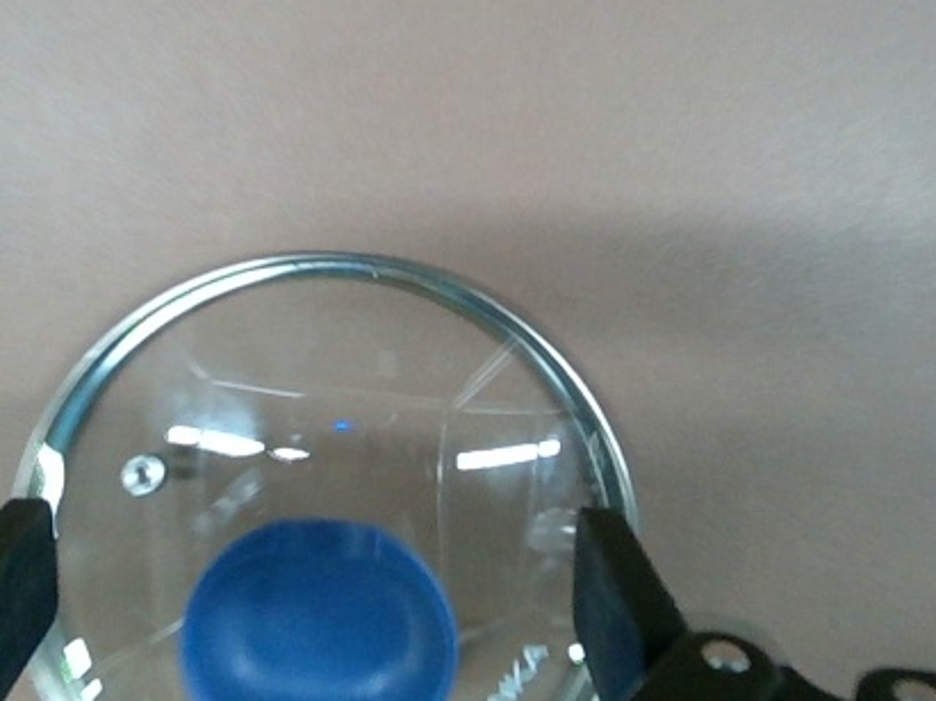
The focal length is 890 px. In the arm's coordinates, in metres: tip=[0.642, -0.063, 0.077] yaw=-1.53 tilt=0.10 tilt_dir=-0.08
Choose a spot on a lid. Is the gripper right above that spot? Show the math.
Lid: at (285, 413)
Spot straight below the gripper: (331, 448)
Gap right in the picture ≈ -0.013 m
Gap up in the picture ≈ 0.011 m
Picture right, in the arm's axes = (cos(yaw), sin(yaw)) = (cos(-1.53), sin(-1.53)) = (0.041, -0.999)
Picture up, in the arm's axes = (-sin(yaw), cos(yaw)) = (0.999, 0.041)
Move = gap right * picture right + gap up * picture up = -0.013 * (0.041, -0.999) + 0.011 * (0.999, 0.041) = (0.010, 0.013) m
New position = tip + move = (0.642, -0.063) + (0.010, 0.013) = (0.652, -0.050) m
Distance to move = sqrt(0.010^2 + 0.013^2) = 0.016 m
Lined up (within 0.02 m)? 0.016 < 0.02, so yes
